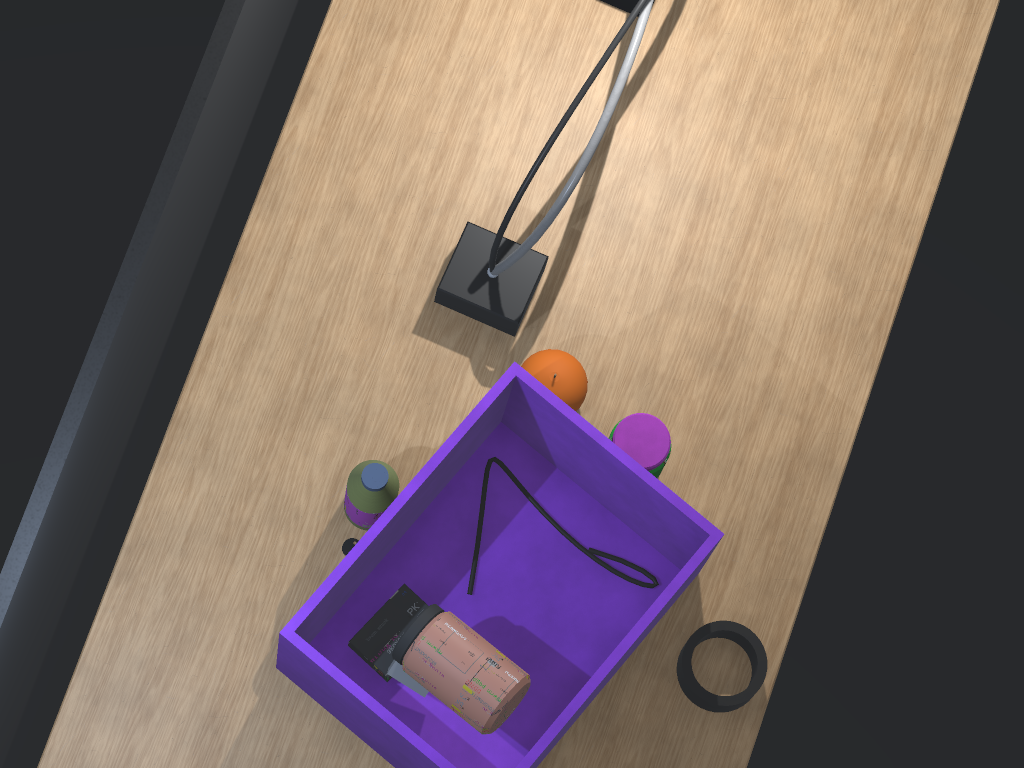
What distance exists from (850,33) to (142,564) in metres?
1.066

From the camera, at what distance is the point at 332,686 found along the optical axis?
13.103 feet

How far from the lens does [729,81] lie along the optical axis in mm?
4383

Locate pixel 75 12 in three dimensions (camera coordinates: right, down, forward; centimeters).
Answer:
(-61.8, -52.6, 518.6)

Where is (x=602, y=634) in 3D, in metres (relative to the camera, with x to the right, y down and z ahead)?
(0.104, 0.288, 4.201)

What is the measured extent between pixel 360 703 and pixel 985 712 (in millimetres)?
1362

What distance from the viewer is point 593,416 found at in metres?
4.267

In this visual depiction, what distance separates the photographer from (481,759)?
4.155 meters

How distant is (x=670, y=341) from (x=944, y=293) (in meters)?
0.988

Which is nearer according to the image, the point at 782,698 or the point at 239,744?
the point at 239,744

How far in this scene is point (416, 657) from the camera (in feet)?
13.235

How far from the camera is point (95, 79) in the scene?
5.164 meters

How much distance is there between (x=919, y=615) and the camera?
16.624 ft

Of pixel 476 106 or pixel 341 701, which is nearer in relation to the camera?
pixel 341 701

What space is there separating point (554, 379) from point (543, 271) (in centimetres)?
15.8

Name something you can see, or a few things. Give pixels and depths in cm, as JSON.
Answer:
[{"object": "bottle", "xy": [370, 492], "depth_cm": 408.7}, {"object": "box", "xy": [387, 630], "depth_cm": 415.4}]

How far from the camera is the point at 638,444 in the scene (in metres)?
4.115

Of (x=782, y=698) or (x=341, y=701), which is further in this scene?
(x=782, y=698)
